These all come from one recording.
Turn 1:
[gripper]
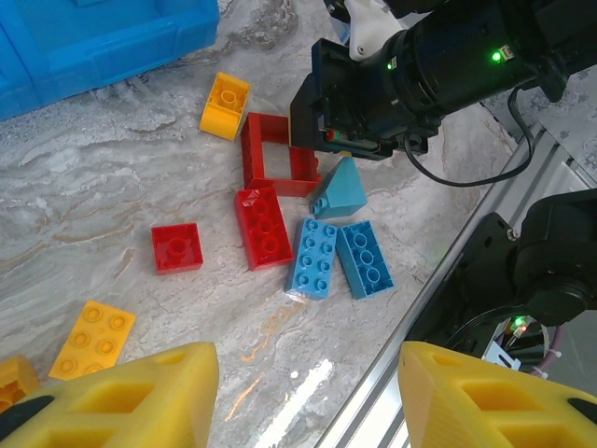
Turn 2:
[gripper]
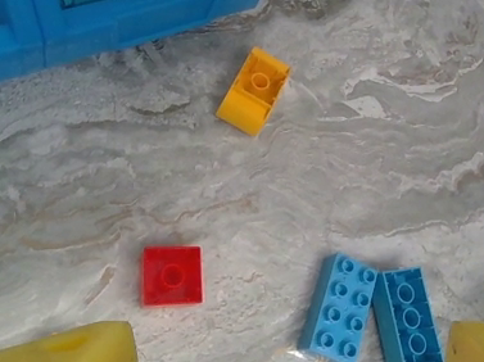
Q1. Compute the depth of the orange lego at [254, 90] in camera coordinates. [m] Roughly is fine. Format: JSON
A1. {"answer_m": 0.34}

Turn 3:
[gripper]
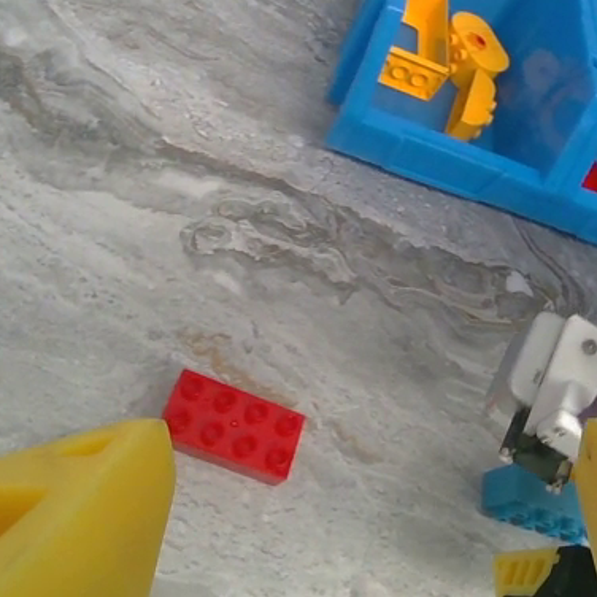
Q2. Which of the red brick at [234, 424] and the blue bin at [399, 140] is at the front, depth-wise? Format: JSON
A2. {"answer": "red brick"}

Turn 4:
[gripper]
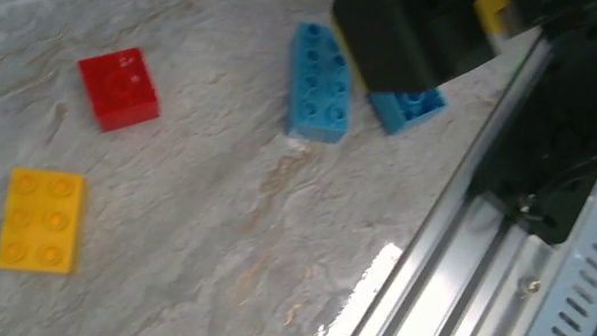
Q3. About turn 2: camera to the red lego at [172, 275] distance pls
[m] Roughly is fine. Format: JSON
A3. {"answer_m": 0.28}

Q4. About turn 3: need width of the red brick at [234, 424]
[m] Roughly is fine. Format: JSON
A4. {"answer_m": 0.03}

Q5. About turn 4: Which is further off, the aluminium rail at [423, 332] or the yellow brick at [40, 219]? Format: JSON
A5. {"answer": "aluminium rail"}

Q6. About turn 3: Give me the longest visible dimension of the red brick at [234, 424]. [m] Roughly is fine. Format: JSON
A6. {"answer_m": 0.06}

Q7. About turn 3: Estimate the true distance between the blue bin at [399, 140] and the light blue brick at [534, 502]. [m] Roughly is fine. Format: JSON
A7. {"answer_m": 0.21}

